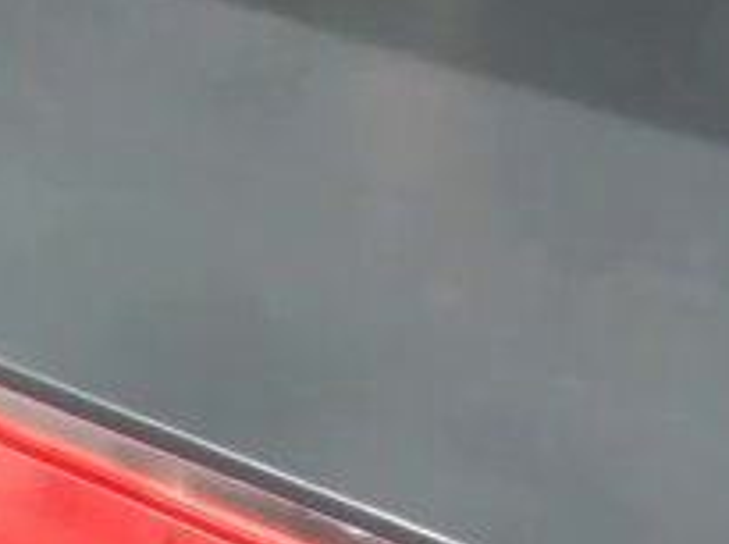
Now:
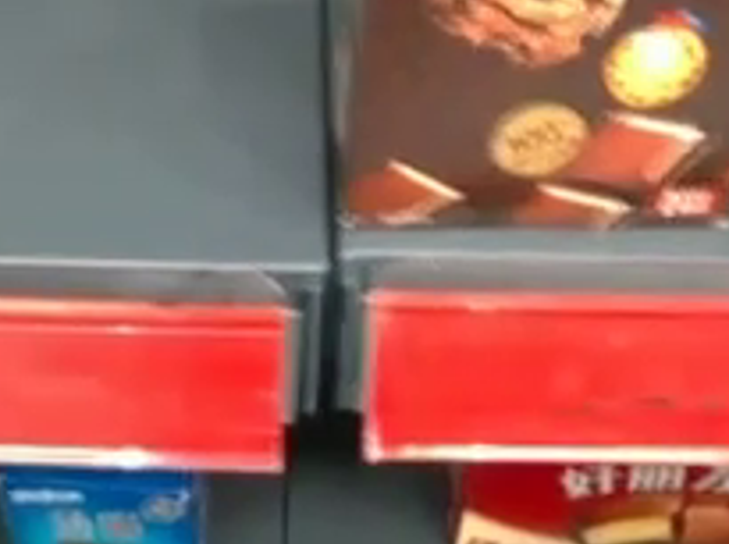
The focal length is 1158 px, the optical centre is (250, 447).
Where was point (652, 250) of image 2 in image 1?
out of view
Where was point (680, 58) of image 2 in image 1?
out of view
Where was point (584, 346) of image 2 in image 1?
out of view
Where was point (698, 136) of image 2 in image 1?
out of view
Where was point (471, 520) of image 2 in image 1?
out of view
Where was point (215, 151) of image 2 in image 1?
out of view
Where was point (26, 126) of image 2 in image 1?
out of view
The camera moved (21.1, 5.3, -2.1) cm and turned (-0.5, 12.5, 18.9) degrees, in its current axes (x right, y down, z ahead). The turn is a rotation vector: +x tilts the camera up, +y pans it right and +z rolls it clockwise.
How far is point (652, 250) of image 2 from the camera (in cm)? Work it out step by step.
Same point in image 1: out of view, so can't triangulate
Depth by eye ≈ 26.2 cm
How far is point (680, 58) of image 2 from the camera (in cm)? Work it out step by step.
Same point in image 1: out of view, so can't triangulate
Depth by eye ≈ 23.2 cm
